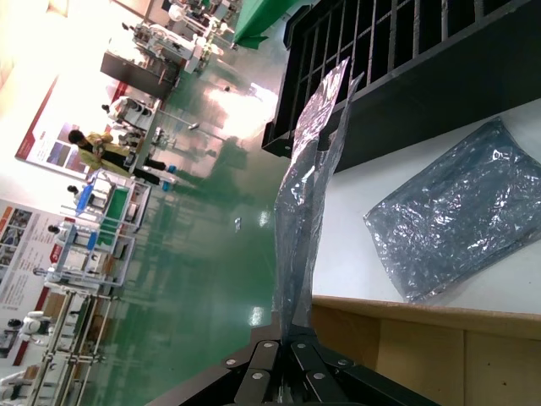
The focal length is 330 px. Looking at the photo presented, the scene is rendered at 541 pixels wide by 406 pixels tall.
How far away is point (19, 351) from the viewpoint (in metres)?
5.69

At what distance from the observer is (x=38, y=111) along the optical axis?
20.788ft

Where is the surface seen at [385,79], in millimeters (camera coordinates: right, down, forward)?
(147, -152, 414)

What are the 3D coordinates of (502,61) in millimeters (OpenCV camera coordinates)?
(252, -151, 353)

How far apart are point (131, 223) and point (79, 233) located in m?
0.88

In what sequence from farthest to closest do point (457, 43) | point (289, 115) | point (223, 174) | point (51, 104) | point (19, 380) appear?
point (51, 104) → point (19, 380) → point (223, 174) → point (289, 115) → point (457, 43)

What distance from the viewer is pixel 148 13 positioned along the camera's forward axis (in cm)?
624.1

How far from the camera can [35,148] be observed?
6.28 m

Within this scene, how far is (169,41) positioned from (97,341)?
534.9 cm

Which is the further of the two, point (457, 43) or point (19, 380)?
point (19, 380)

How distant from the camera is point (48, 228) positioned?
19.963 feet

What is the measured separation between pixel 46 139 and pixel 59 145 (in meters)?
0.26

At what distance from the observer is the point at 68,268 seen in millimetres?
5702

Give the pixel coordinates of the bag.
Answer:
(308, 194)

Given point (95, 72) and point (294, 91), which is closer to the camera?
point (294, 91)

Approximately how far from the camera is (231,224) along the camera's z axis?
2.99 m

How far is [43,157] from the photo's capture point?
6.32 metres

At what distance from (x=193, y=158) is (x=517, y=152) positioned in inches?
183.35
